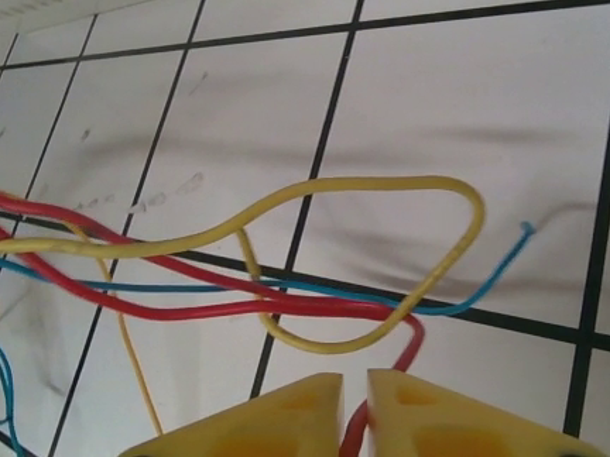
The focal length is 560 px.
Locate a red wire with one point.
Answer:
(408,342)

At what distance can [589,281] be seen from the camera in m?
0.140

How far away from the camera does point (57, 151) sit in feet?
1.053

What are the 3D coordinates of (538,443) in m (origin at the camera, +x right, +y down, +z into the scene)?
(0.028, 0.026, 0.066)

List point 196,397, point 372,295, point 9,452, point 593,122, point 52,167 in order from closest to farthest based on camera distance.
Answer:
point 593,122 → point 372,295 → point 196,397 → point 9,452 → point 52,167

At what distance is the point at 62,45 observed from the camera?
0.355 m

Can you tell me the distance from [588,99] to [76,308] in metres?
0.231

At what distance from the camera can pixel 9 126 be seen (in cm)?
36.7

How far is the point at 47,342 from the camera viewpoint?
0.897ft

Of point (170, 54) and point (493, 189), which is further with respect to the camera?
point (170, 54)

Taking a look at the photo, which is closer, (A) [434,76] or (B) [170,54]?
(A) [434,76]

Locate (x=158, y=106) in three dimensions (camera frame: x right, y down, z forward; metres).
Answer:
(-0.071, -0.060, 0.275)

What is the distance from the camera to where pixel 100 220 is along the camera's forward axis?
276 mm

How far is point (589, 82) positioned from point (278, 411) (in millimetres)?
132

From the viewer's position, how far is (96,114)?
307 millimetres

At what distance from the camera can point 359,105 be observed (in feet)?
0.660

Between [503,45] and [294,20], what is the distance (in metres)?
0.097

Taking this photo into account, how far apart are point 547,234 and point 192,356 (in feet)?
0.444
